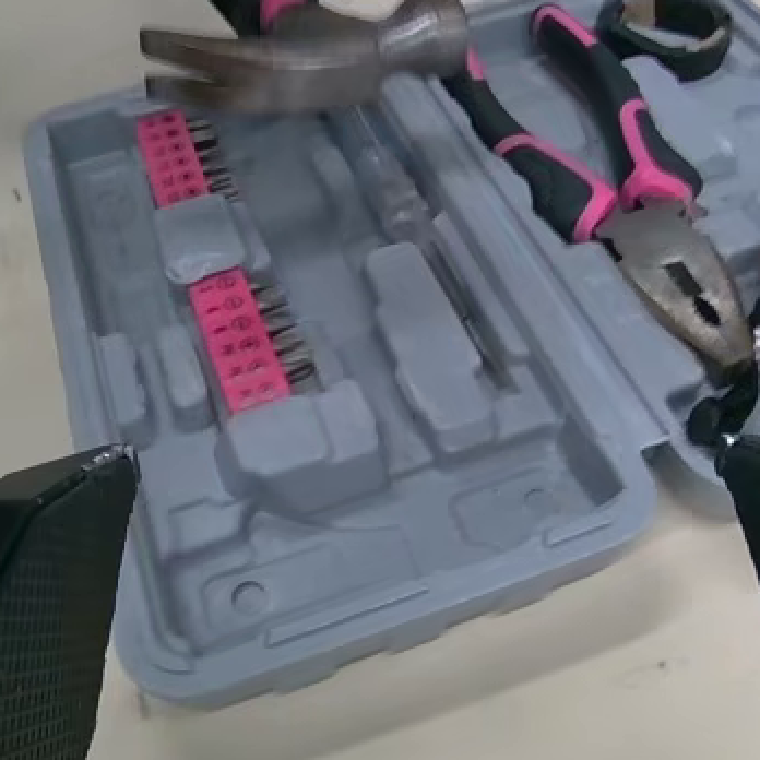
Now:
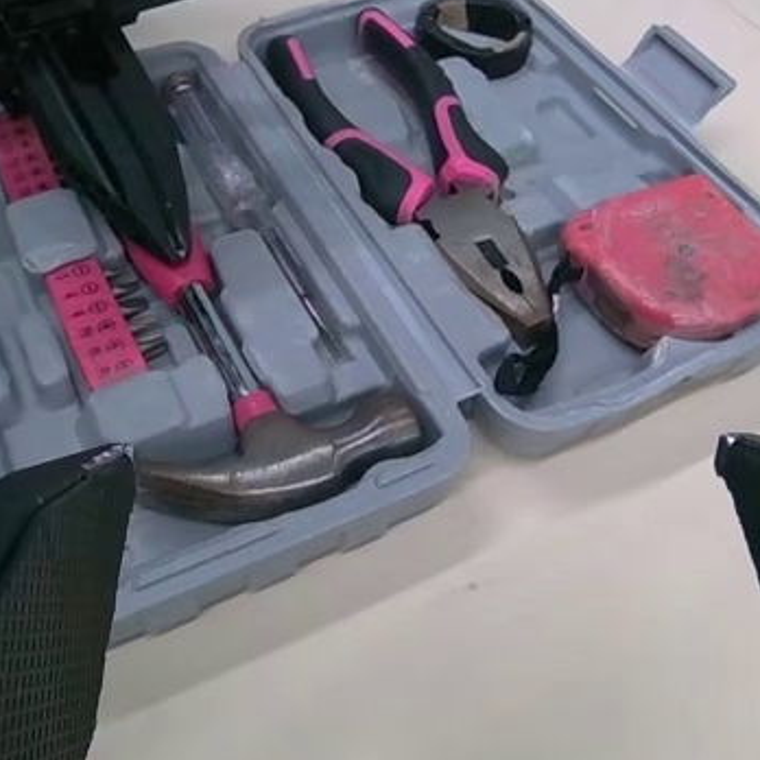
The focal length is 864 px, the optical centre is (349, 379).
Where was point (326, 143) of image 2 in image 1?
[496, 149]
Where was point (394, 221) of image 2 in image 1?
[570, 239]
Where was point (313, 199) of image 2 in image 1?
[479, 212]
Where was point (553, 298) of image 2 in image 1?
[755, 333]
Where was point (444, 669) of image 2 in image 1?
out of view
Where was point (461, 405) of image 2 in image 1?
[646, 454]
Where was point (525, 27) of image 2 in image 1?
[723, 23]
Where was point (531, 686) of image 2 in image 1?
out of view
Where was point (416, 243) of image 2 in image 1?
[595, 264]
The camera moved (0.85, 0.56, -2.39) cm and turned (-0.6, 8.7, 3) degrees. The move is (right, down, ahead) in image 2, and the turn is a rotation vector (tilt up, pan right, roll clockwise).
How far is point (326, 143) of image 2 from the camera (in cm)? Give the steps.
Same point in image 1: (496, 149)
Lens distortion: small
Without the rotation = (496, 149) rotated by (0.6, -8.7, -3) degrees = (351, 138)
Shift in x = 351 - 326 = 25 px
Pixels from centre = 351 - 349 = 2 px
Depth = (focal length × move right - pixels from centre × move ahead) / shift = (864 × 0.85 - 2 × (-2.39)) / 25 = (734.4 - (-4.78)) / 25 = 739.18 / 25 = 29.6 cm
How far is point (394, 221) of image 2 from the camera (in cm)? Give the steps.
Same point in image 1: (570, 239)
Lens distortion: small
Without the rotation = (570, 239) rotated by (0.6, -8.7, -3) degrees = (427, 226)
Shift in x = 427 - 394 = 33 px
Pixels from centre = 427 - 349 = 78 px
Depth = (focal length × move right - pixels from centre × move ahead) / shift = (864 × 0.85 - 78 × (-2.39)) / 33 = (734.4 - (-186.42)) / 33 = 920.82 / 33 = 27.9 cm
